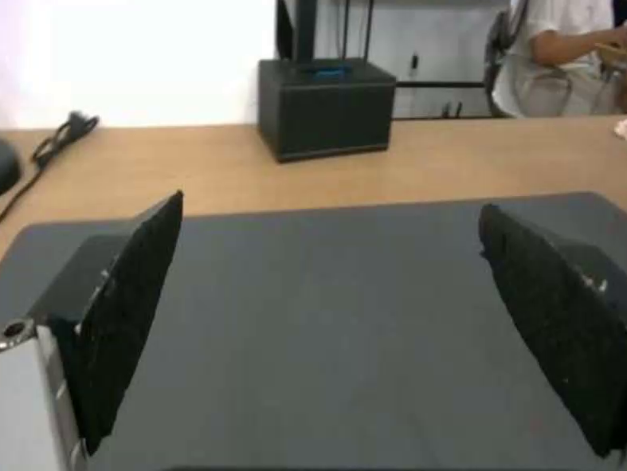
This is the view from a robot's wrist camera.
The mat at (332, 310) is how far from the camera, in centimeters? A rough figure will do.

37

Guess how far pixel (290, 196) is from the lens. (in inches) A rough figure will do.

21

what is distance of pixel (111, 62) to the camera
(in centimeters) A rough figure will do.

62

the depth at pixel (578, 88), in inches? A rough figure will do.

76

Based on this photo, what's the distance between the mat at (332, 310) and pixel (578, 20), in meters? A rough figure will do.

2.33

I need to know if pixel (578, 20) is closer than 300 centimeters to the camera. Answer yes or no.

Yes.

